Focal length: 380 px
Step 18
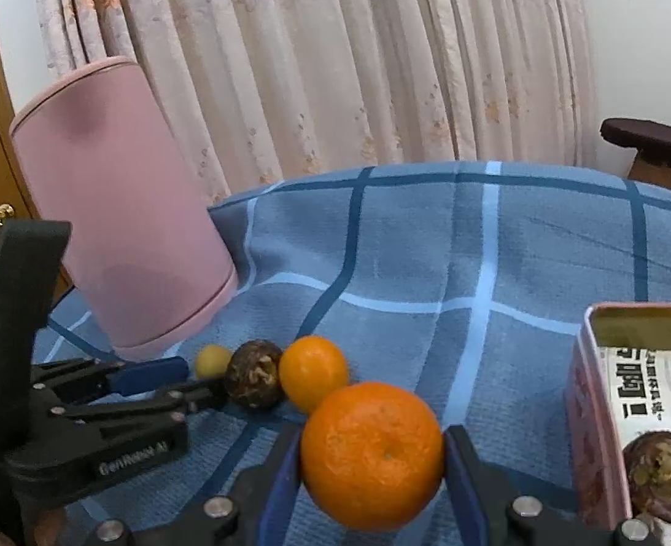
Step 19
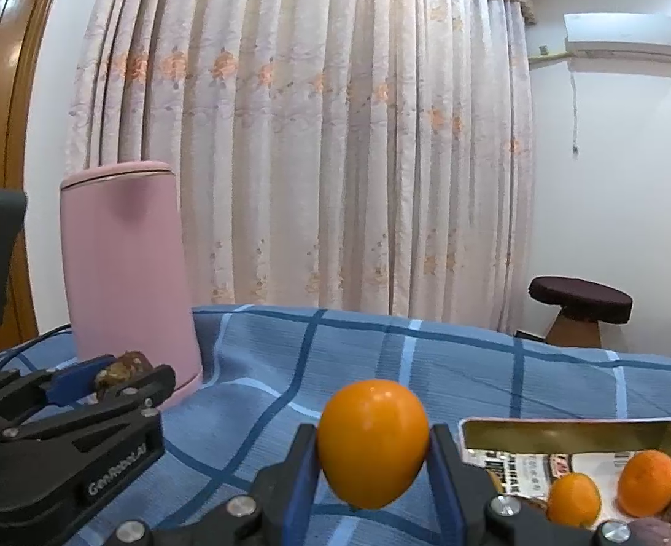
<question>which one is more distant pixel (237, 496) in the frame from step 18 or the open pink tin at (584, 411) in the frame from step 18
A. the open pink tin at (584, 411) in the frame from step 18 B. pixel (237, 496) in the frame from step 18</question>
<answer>A. the open pink tin at (584, 411) in the frame from step 18</answer>
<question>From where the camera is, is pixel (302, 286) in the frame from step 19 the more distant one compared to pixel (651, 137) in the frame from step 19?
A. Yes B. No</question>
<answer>B. No</answer>
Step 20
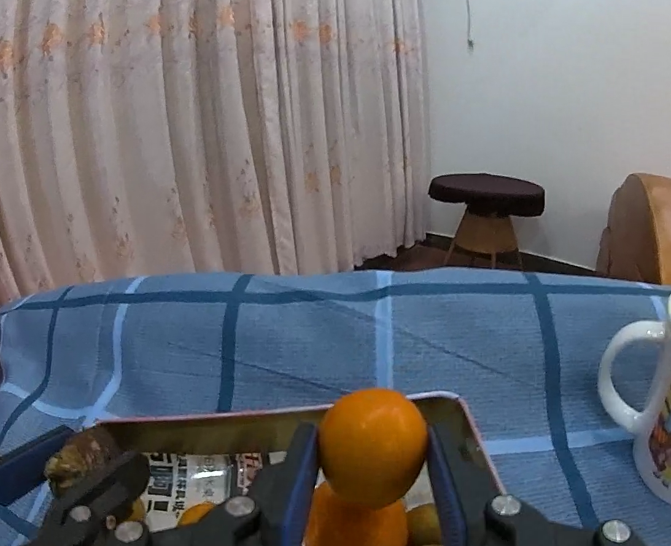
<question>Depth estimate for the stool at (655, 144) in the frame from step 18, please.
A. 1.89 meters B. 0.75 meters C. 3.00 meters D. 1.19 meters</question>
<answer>D. 1.19 meters</answer>
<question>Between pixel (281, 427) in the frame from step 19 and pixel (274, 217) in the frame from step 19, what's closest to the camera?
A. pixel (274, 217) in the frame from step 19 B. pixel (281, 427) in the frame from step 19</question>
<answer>B. pixel (281, 427) in the frame from step 19</answer>
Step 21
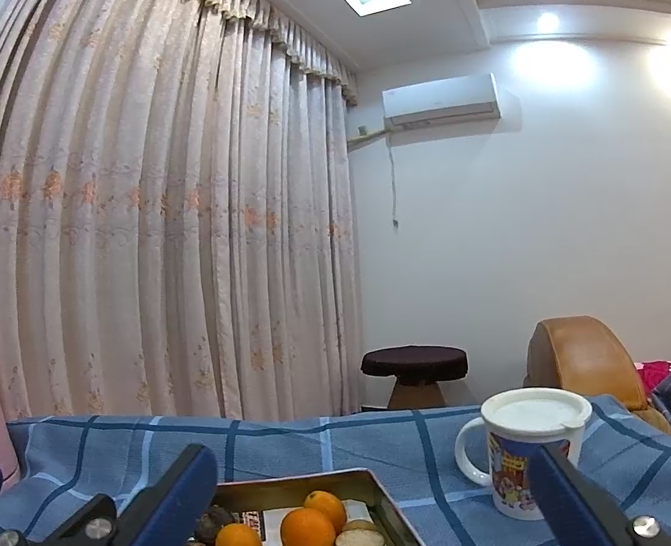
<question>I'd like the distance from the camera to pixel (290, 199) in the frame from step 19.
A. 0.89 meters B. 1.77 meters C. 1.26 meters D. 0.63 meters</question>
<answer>C. 1.26 meters</answer>
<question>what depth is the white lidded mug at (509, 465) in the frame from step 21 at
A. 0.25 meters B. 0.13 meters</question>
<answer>A. 0.25 meters</answer>
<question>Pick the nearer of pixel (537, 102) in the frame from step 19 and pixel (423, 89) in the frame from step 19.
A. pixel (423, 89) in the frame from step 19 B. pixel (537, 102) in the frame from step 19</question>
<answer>A. pixel (423, 89) in the frame from step 19</answer>
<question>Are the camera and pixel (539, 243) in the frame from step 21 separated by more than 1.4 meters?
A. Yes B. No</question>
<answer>A. Yes</answer>
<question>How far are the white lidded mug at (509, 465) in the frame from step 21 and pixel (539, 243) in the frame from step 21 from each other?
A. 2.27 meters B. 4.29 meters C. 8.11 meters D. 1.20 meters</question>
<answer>A. 2.27 meters</answer>
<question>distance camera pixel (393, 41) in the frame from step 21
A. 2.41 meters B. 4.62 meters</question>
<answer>A. 2.41 meters</answer>
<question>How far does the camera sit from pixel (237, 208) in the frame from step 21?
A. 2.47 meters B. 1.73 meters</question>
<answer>B. 1.73 meters</answer>
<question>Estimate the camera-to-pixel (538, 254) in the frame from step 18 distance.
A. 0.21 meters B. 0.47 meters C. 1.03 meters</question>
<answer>A. 0.21 meters</answer>
